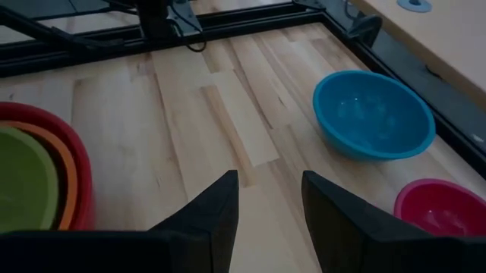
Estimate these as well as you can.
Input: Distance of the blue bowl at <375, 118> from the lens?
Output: Maybe 37 centimetres.
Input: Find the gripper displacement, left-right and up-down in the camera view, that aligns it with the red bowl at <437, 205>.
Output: Correction is 21 centimetres to the right and 12 centimetres down.
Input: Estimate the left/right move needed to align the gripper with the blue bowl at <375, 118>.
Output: 18 centimetres to the right, roughly.
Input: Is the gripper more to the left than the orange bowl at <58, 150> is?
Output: No.
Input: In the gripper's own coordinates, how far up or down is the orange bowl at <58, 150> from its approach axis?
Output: The up/down offset of the orange bowl at <58, 150> from the tool axis, in the end effector's frame, is 3 centimetres down.
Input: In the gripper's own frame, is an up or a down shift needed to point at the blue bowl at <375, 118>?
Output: To aim directly at the blue bowl at <375, 118>, the end effector must shift, in its own frame, down.
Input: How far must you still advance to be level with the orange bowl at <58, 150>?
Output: Around 10 centimetres forward.
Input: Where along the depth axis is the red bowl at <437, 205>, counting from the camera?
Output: The red bowl at <437, 205> sits about 28 centimetres away.
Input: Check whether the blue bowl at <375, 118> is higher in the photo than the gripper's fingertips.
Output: Yes.
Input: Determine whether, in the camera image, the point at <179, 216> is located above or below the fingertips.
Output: The point at <179, 216> appears below the fingertips in the camera image.
